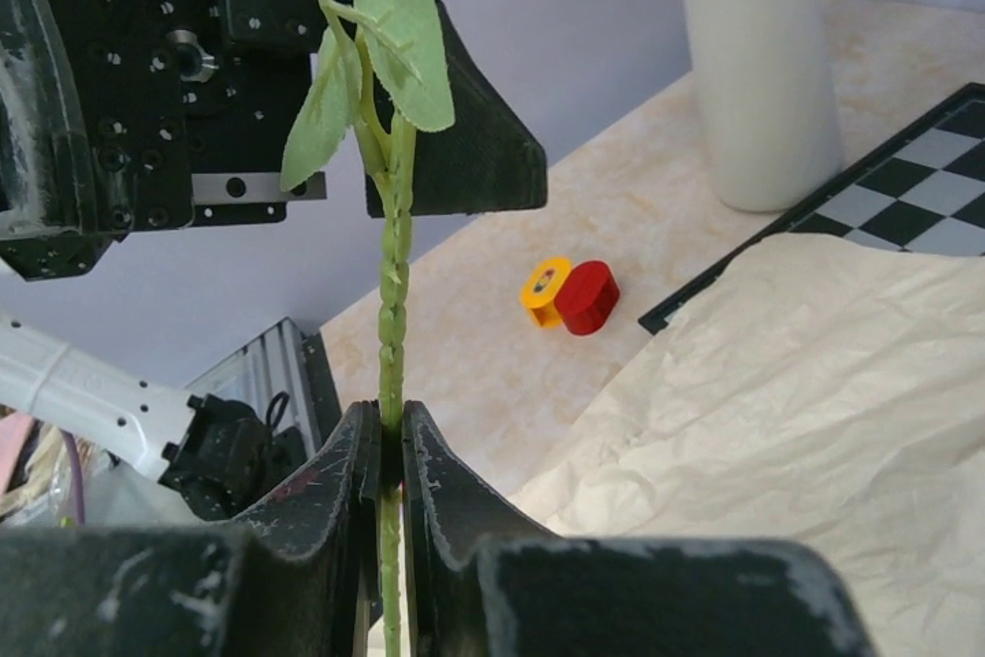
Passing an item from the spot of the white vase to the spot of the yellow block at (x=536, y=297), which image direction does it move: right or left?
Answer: left
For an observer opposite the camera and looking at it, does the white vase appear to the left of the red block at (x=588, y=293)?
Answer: yes
